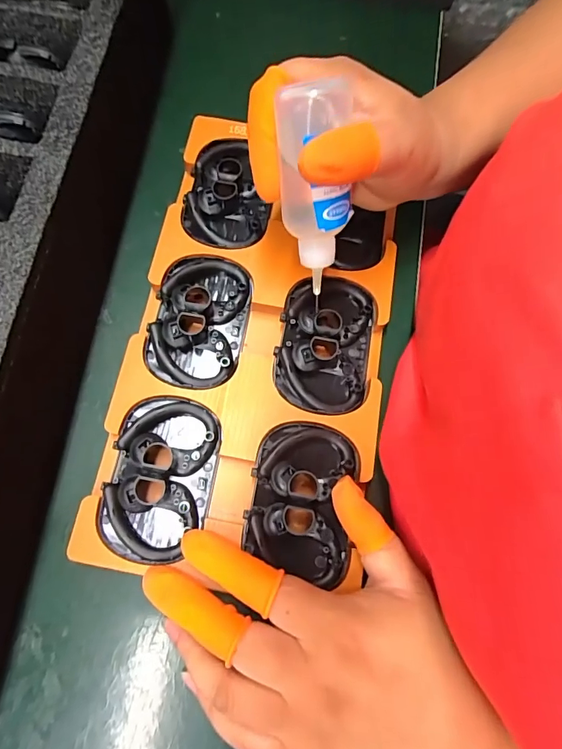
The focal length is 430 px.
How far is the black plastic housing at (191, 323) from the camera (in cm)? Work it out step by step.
Edge pixels: (196, 257), (196, 389)
Actual size ≈ 8.3 cm
Apparent size = 389 - 257 = 132 px
Depth = focal length * actual size / apparent size = 430 * 8.3 / 132 = 27.0 cm
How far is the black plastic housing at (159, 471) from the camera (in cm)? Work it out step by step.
Edge pixels: (174, 398), (142, 562)
Actual size ≈ 9.4 cm
Apparent size = sqrt((174 - 142)^2 + (562 - 398)^2) = 167 px
Depth = focal length * actual size / apparent size = 430 * 9.4 / 167 = 24.2 cm
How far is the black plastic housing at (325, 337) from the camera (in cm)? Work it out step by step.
Edge pixels: (327, 276), (326, 414)
Actual size ≈ 8.6 cm
Apparent size = sqrt((327 - 326)^2 + (414 - 276)^2) = 138 px
Depth = focal length * actual size / apparent size = 430 * 8.6 / 138 = 26.8 cm
